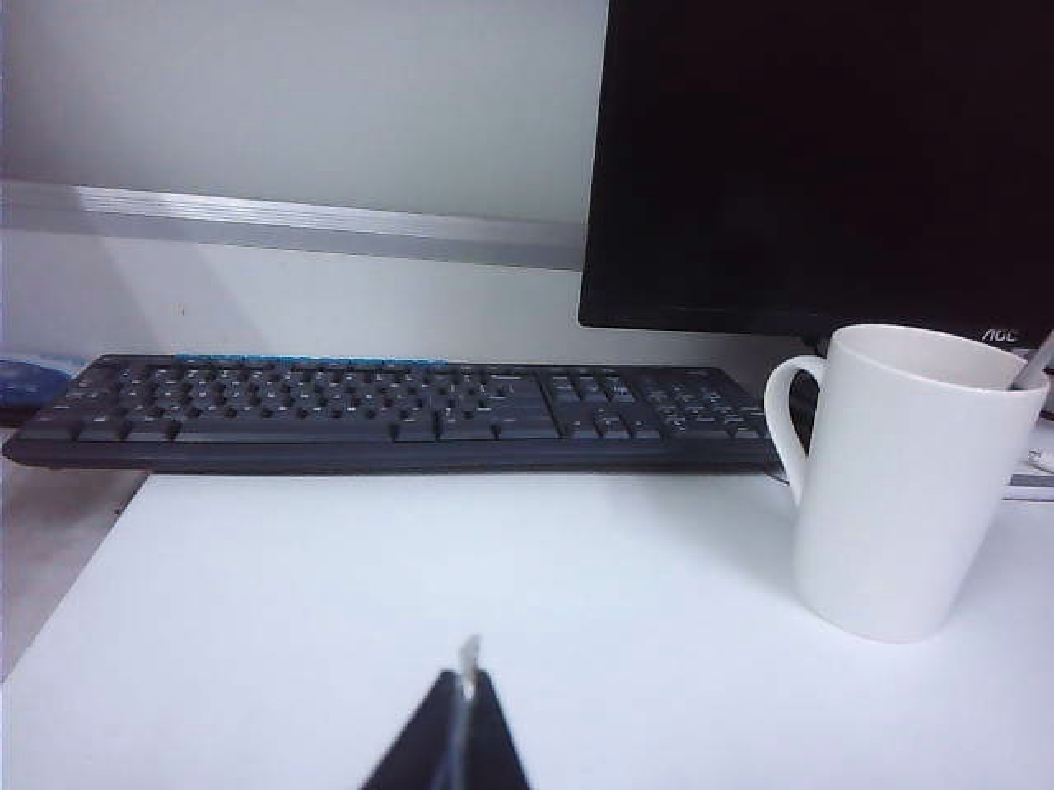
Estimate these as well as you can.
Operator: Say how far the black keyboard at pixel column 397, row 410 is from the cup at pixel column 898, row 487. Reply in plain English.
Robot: The black keyboard at pixel column 397, row 410 and the cup at pixel column 898, row 487 are 27.1 cm apart.
